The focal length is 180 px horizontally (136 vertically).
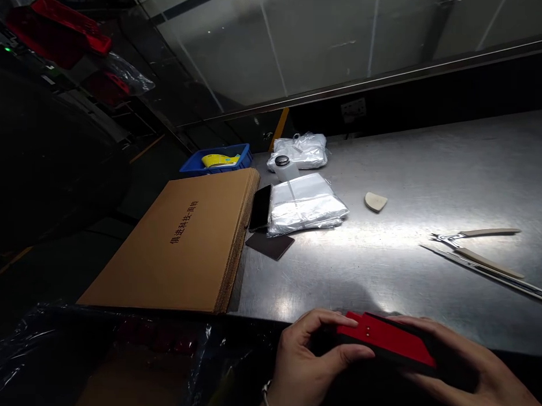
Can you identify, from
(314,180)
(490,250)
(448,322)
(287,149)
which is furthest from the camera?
(287,149)

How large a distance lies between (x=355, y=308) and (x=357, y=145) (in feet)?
1.930

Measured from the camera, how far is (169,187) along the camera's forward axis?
25.25 inches

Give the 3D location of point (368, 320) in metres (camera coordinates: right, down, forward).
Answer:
(0.111, 0.177, 0.198)

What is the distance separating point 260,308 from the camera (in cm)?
33.4

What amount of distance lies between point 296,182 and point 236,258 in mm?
299

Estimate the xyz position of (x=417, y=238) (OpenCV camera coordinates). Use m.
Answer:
(0.286, 0.092, 0.344)

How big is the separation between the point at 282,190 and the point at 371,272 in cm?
31.6

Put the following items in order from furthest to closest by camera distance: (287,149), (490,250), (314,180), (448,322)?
1. (287,149)
2. (314,180)
3. (490,250)
4. (448,322)

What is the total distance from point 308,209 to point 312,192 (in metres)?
0.070

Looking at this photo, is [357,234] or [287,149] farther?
[287,149]

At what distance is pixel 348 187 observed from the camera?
481mm

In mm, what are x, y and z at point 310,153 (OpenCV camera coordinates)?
(122, -204, 561)

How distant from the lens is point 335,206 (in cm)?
41.6

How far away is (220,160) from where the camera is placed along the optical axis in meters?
0.710

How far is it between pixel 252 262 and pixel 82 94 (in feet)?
11.735

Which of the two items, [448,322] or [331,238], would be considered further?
[331,238]

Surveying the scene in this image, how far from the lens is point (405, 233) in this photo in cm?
35.6

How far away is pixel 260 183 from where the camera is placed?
593 mm

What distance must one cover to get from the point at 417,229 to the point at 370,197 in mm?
126

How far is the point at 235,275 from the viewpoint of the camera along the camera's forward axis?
0.392 m

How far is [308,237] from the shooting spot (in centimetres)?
40.8

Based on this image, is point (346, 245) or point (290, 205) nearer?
point (346, 245)
